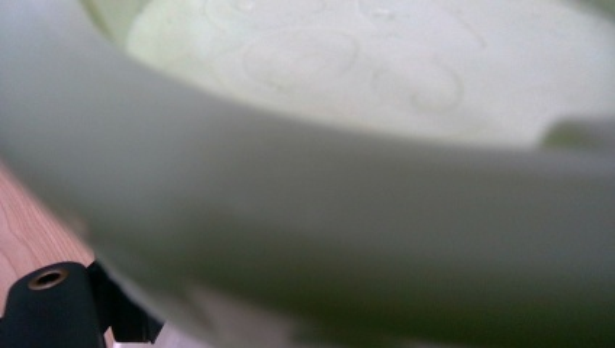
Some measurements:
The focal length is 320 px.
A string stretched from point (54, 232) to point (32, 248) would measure 0.016 metres.
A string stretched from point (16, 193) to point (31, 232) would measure 0.047 metres.
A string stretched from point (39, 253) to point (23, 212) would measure 0.046 metres.
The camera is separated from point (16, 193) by 0.259 metres.
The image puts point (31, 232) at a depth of 0.237 metres.
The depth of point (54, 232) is 0.237 metres.
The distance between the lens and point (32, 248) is 0.229 metres.
